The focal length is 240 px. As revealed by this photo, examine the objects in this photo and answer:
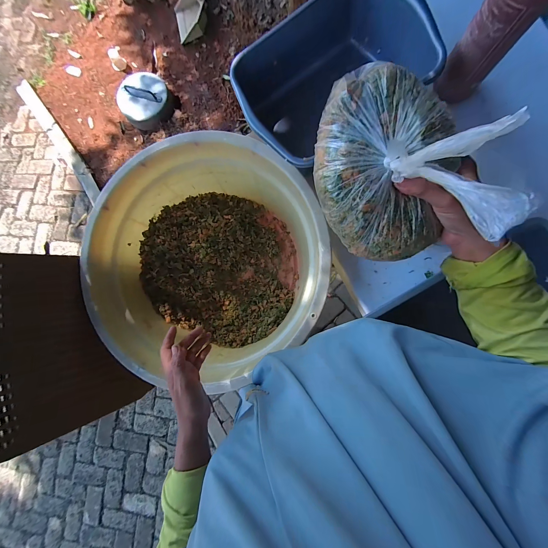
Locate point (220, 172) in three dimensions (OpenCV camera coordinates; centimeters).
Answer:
(-13.8, -26.2, 62.8)

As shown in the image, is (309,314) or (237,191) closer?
(309,314)

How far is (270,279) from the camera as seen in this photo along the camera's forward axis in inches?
27.97

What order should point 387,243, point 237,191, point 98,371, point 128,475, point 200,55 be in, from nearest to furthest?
point 387,243
point 98,371
point 237,191
point 128,475
point 200,55

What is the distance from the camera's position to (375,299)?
1.683 feet

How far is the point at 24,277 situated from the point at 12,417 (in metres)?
0.24

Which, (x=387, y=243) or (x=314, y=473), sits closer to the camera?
(x=314, y=473)

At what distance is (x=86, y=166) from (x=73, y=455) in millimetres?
1720

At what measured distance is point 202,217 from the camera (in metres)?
0.68

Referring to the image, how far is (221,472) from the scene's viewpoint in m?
0.26

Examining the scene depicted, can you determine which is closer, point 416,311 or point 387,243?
point 387,243

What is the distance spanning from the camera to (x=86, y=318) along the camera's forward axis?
53.8 centimetres

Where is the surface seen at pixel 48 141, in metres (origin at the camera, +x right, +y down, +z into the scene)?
(-1.490, -0.871, 1.607)

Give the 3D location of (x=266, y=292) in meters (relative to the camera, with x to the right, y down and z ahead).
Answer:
(-0.021, 0.054, 0.705)

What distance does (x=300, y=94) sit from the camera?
0.55 meters

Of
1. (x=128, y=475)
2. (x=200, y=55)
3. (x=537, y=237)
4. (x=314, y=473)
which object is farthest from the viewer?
(x=200, y=55)

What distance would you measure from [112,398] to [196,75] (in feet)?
5.96

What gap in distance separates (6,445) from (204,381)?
311 millimetres

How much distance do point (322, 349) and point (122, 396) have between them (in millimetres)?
505

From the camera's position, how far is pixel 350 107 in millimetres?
255

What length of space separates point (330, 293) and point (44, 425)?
1.12 m

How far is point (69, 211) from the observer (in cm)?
153.2

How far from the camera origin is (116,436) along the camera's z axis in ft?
4.58
